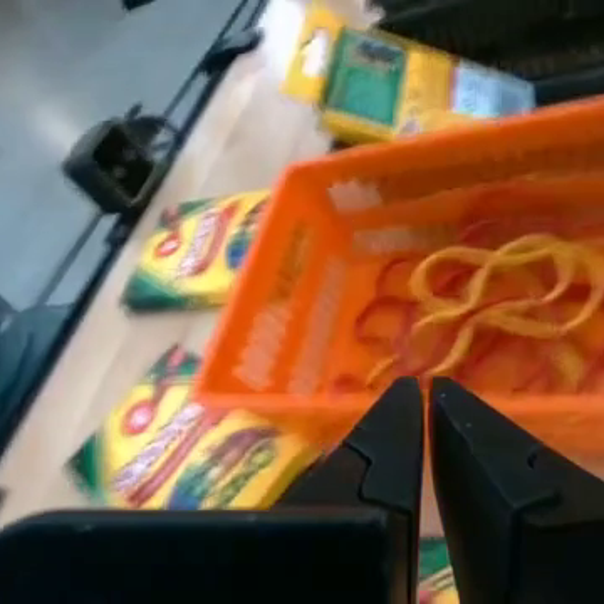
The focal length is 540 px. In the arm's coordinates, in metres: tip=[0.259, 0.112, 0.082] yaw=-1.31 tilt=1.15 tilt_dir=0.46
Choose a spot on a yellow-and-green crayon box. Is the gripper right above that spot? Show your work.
Yellow-and-green crayon box: at (390, 89)
Spot straight below the gripper: (512, 534)
Gap right in the image ≈ -0.013 m
Gap up in the image ≈ 0.204 m
Image right, in the arm's axes = (cos(yaw), sin(yaw)) = (cos(-1.31), sin(-1.31)) = (0.258, -0.966)
Image up, in the arm's axes = (-sin(yaw), cos(yaw)) = (0.966, 0.258)
Move = gap right × image right + gap up × image up = -0.013 × (0.258, -0.966) + 0.204 × (0.966, 0.258) = (0.194, 0.065) m
Goal = tip + move = (0.259, 0.112) + (0.194, 0.065) = (0.453, 0.177) m
Length of the move = √(0.194² + 0.065²) = 0.205 m
Lined up (within 0.02 m)? 0.205 ≥ 0.02, so no
